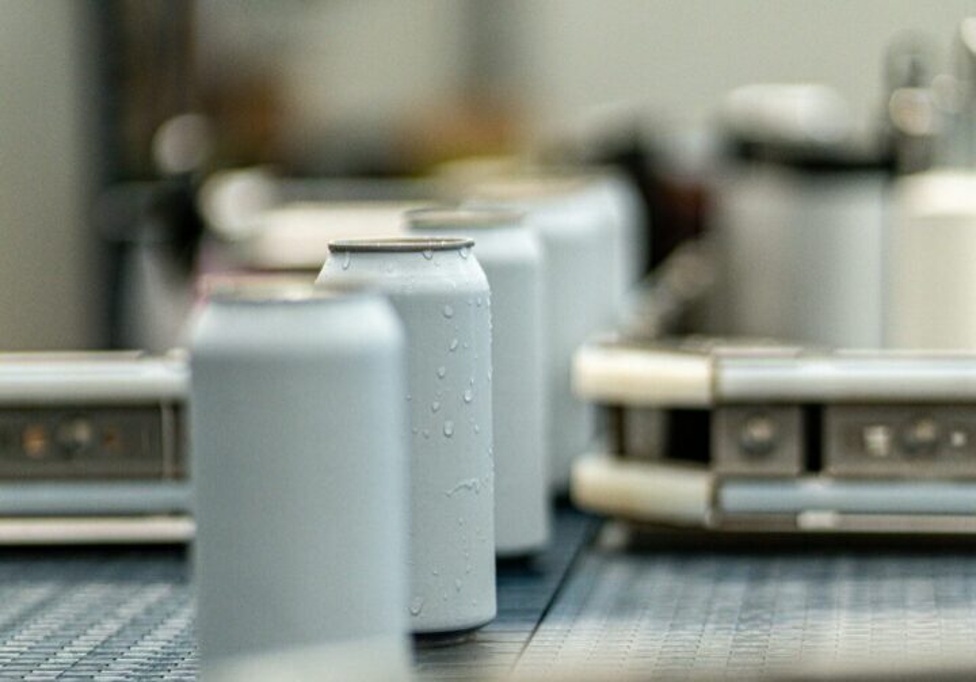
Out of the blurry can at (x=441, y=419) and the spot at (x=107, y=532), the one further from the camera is the spot at (x=107, y=532).
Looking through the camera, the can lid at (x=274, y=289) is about 98.9 cm away.
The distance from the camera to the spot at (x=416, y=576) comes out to 113.0 cm.
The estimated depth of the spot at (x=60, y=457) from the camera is 135.6 cm.
